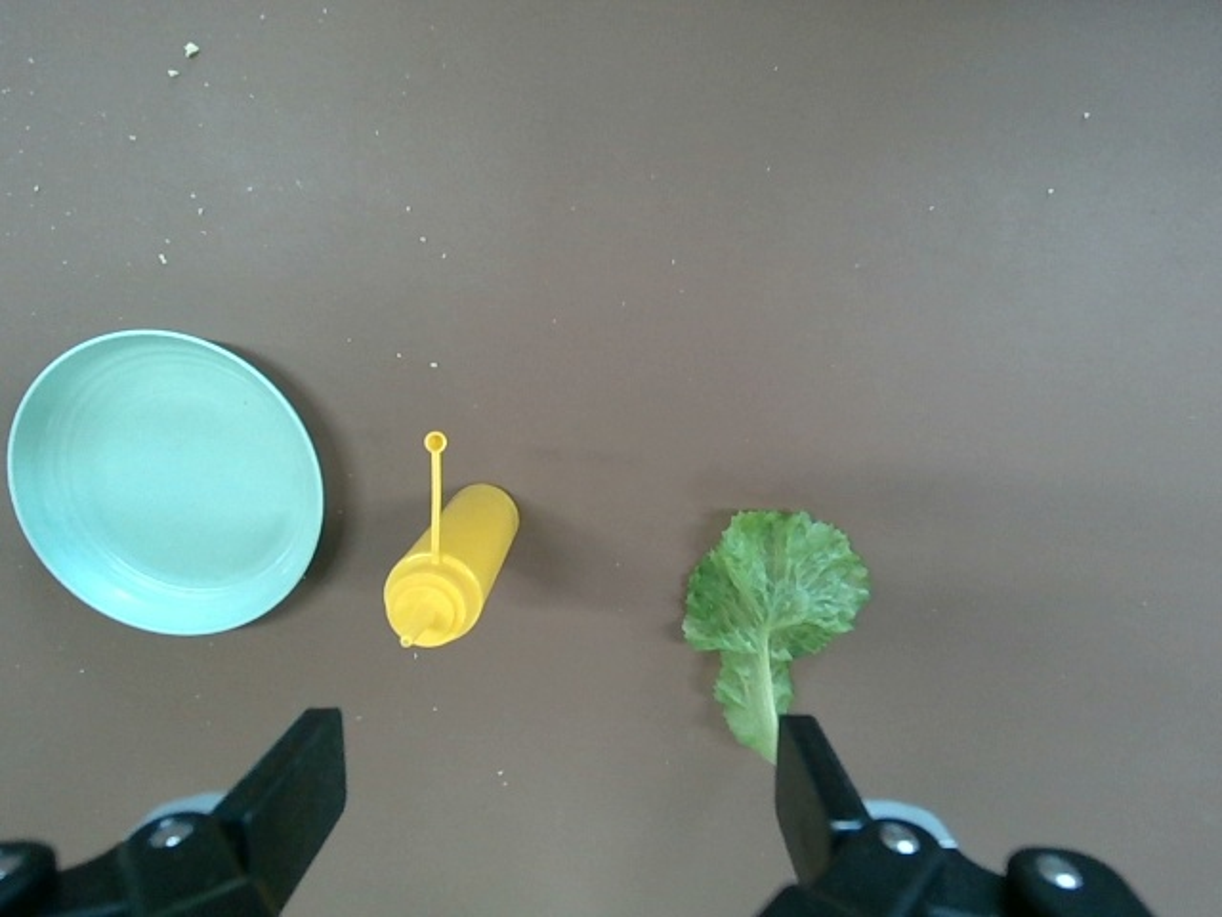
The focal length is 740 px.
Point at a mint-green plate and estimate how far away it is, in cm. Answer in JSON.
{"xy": [167, 478], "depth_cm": 48.4}
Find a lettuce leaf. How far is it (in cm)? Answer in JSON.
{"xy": [783, 583], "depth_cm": 48.1}
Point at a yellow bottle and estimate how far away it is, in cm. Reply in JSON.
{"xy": [440, 587], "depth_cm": 34.2}
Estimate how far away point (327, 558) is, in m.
0.500
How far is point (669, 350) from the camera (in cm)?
46.8
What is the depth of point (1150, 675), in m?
0.515
